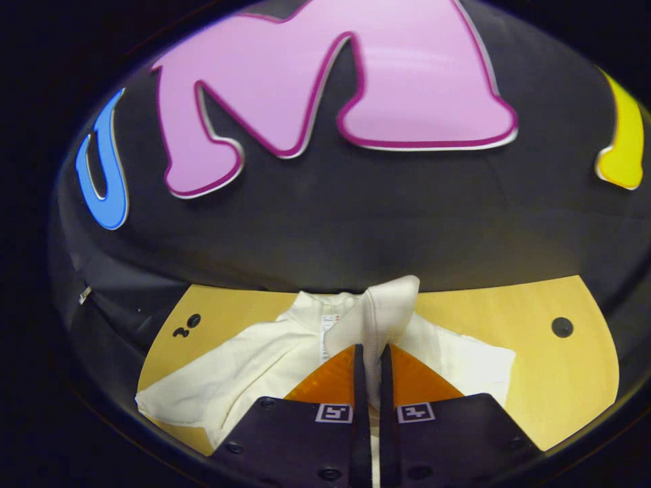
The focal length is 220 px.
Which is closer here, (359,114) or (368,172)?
(359,114)

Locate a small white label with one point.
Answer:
[327, 332]

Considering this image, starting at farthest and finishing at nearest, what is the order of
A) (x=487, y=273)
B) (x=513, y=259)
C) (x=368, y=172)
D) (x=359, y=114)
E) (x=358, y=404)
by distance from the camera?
(x=487, y=273)
(x=513, y=259)
(x=368, y=172)
(x=359, y=114)
(x=358, y=404)

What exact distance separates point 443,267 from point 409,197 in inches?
6.63

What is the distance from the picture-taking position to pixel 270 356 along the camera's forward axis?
0.35 meters

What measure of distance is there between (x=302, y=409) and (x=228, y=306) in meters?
0.54

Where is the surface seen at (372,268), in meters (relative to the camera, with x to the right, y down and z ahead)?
(0.072, 0.042, 0.327)

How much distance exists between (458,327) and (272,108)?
438 mm

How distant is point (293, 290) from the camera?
1.544 feet

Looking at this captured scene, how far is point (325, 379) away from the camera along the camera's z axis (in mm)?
91

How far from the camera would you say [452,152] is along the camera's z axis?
15.3 cm

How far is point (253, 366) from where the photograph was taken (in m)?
0.34

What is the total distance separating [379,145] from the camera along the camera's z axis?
16.0cm

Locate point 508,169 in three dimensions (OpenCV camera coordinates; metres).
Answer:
(0.180, -0.090, 0.149)

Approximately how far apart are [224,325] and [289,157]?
48.4 centimetres

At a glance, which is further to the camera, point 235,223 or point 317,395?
point 235,223

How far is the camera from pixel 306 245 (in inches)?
11.68

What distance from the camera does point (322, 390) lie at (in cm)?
8.0
